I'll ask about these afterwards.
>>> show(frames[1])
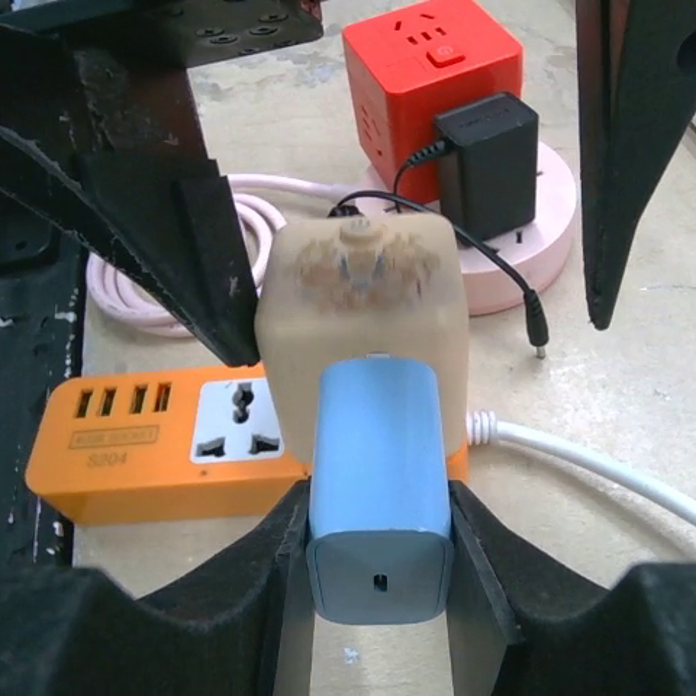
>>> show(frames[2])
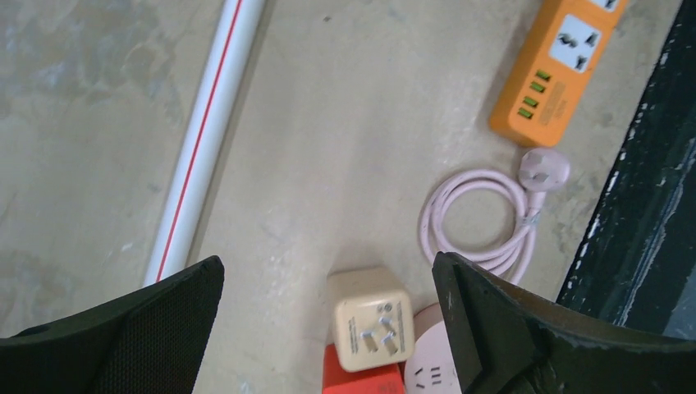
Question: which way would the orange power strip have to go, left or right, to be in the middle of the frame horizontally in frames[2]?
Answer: Left.

